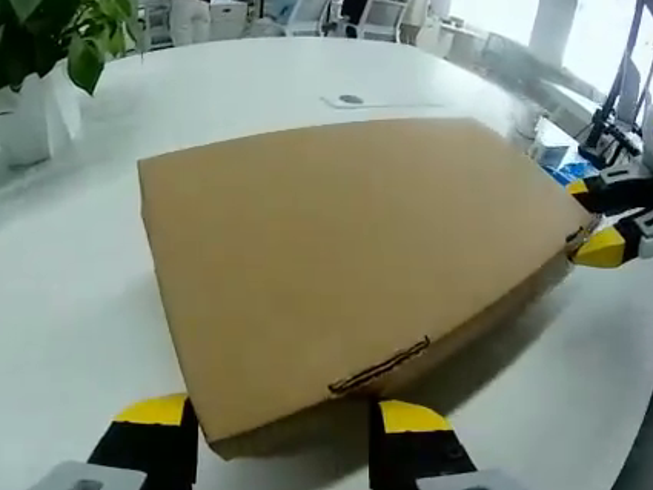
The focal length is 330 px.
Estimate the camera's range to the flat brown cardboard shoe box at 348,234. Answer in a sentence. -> I'd estimate 132 millimetres.
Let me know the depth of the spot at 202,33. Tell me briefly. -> Roughly 2071 millimetres.
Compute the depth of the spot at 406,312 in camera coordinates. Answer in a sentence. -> It's about 110 millimetres away.
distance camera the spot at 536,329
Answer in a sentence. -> The camera is 229 millimetres from the spot at 536,329.
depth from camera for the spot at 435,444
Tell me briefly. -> Depth: 75 millimetres.
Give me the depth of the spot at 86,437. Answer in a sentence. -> I'd say 125 millimetres.
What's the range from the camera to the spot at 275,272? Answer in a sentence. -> The depth is 114 millimetres.
